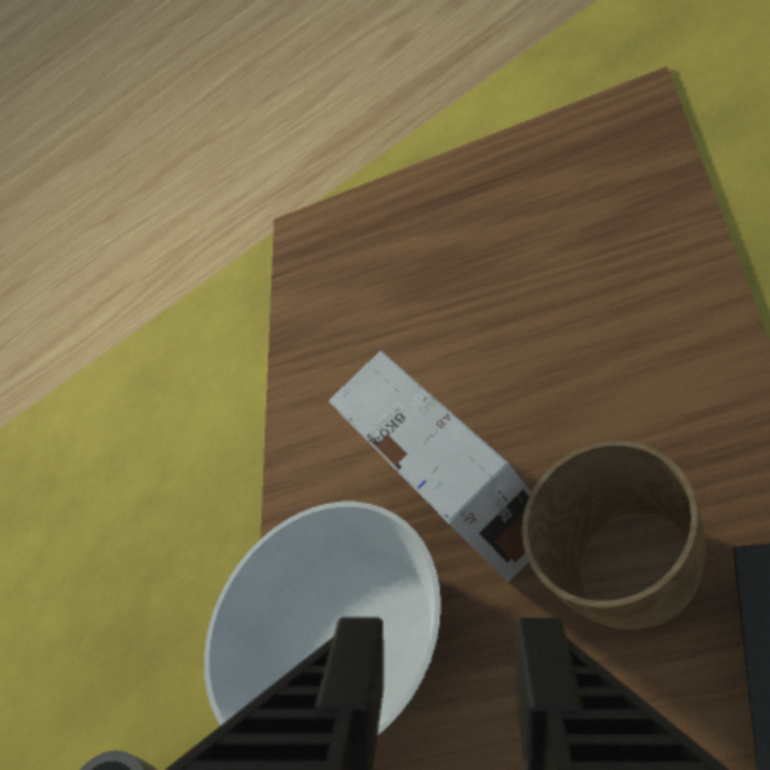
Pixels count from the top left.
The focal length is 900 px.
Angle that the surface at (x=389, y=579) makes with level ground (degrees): 0 degrees
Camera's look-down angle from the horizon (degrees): 47 degrees
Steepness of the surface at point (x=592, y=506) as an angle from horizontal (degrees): 78 degrees
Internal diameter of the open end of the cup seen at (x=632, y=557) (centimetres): 6.1 centimeters
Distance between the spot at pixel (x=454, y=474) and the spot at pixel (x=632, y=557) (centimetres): 8.5 centimeters
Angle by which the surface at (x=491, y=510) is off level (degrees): 90 degrees
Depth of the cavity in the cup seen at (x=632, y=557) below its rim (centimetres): 4.9 centimeters
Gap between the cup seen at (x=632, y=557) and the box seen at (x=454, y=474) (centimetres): 0.7 centimeters
